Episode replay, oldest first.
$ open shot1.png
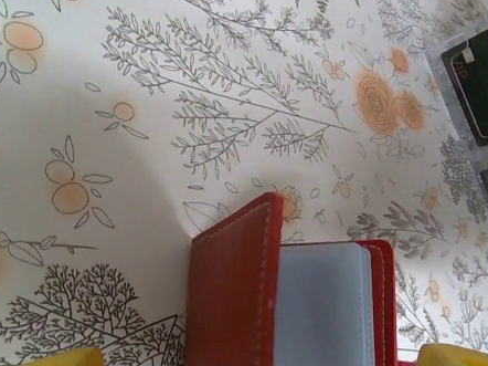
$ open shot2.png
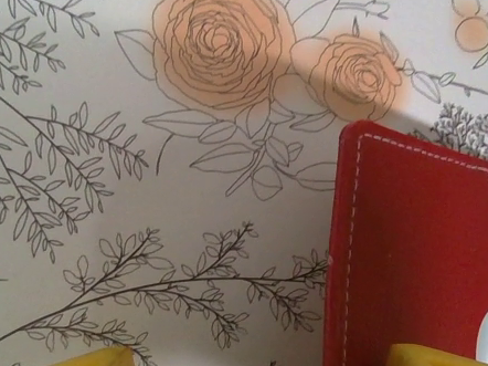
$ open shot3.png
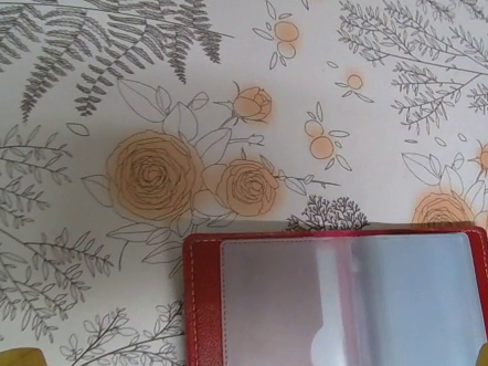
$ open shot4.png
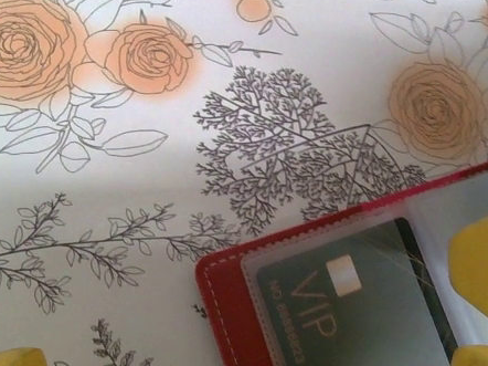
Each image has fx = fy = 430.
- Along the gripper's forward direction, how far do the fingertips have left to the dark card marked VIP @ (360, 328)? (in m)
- 0.034m.
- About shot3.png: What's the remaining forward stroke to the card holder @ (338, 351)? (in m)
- 0.075m.
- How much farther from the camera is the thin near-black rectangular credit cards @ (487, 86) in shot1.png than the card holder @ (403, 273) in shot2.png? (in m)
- 0.226m.
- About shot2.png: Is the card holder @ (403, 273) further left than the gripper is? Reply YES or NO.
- NO.
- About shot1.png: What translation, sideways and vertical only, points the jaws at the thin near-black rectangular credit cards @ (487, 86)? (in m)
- Right 0.179m; up 0.011m.
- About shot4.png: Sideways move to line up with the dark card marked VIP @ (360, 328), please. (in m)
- Right 0.031m.
